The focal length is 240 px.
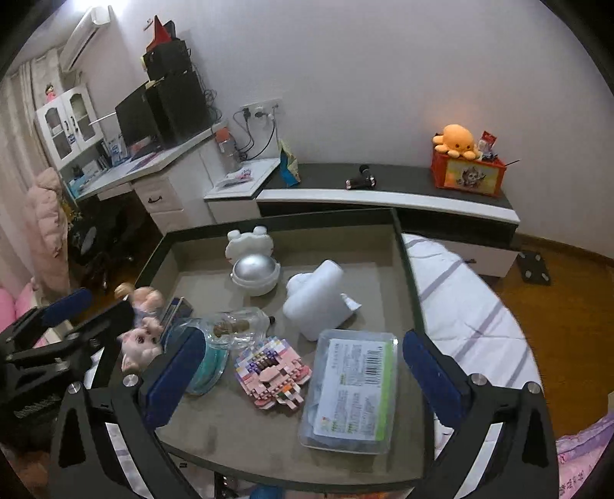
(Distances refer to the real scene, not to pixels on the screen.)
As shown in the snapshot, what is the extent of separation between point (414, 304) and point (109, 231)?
1.928m

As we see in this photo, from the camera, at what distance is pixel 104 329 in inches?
3.48

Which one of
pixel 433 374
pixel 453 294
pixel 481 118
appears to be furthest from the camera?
pixel 481 118

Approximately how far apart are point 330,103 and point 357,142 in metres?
0.234

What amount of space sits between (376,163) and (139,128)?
1480 mm

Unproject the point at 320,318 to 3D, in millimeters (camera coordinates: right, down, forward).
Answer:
(13, 41, 174)

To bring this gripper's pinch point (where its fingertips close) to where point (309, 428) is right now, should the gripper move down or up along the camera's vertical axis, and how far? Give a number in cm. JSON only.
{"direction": "down", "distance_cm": 6.7}

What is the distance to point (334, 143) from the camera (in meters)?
1.074

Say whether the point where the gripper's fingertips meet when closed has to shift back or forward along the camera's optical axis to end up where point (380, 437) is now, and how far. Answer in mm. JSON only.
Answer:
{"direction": "back", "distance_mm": 19}

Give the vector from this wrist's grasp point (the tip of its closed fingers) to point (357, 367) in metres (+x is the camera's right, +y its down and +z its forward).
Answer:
(0.035, 0.033, 0.016)

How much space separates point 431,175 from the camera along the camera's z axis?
3.072 feet

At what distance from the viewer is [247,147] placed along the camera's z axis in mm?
1215

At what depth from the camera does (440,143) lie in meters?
0.762

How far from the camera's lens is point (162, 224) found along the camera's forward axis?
1096 millimetres

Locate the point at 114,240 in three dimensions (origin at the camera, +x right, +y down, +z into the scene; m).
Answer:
(-1.427, -0.173, 1.375)

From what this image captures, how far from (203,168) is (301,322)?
1143 mm

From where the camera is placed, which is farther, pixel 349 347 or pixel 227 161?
pixel 227 161

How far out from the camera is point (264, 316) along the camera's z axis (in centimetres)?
20.9

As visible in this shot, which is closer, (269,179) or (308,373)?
(308,373)

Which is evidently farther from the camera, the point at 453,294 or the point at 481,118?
the point at 481,118

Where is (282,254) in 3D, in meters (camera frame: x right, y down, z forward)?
(-0.023, -0.010, 0.268)

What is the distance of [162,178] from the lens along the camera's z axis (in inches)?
33.73

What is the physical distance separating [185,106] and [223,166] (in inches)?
16.44

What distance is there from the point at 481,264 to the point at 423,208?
413 millimetres

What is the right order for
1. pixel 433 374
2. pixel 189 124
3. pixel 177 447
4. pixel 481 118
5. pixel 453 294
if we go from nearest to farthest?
1. pixel 433 374
2. pixel 177 447
3. pixel 453 294
4. pixel 481 118
5. pixel 189 124

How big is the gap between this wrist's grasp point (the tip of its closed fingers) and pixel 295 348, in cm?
7.8

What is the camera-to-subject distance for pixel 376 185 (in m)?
0.930
